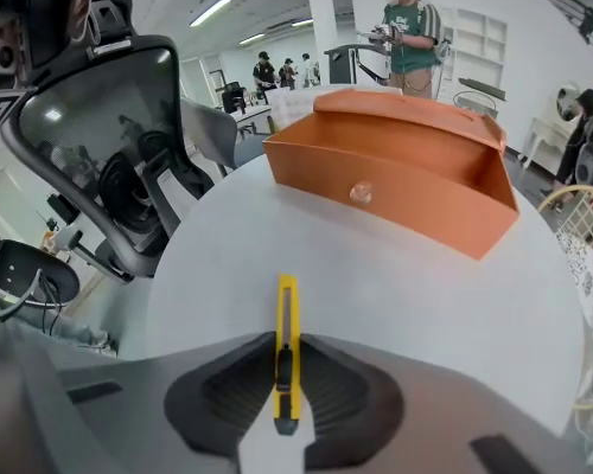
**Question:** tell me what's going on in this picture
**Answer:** a gripper is holding a yellow tool over a round white table with an orange box on it, in a room with office chairs and a few people in the background.

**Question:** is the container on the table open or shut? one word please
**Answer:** open

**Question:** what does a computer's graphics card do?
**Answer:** it handles rendering the images that get shown on the screen.

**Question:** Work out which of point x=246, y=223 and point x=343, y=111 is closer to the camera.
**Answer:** It's point x=246, y=223.

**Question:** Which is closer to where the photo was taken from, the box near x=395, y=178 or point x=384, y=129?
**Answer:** I'd say the box near x=395, y=178.

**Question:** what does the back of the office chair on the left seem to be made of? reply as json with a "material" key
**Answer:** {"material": "mesh"}

